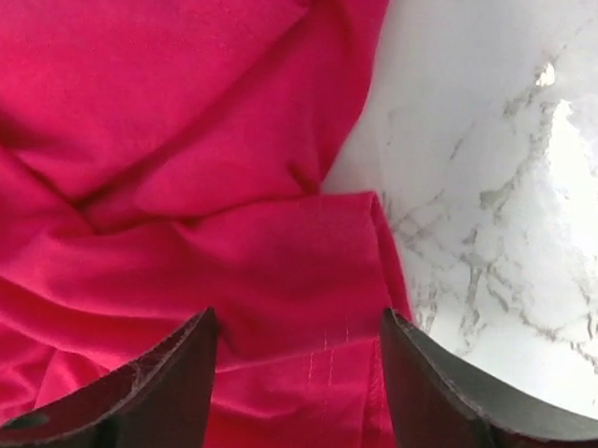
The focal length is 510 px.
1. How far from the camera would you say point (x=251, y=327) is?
0.146 m
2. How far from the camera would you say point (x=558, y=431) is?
0.062 m
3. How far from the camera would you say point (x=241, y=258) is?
0.147 m
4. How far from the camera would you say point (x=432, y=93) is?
0.132 m
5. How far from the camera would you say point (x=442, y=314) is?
0.153 m
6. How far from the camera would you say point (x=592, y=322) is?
0.140 m
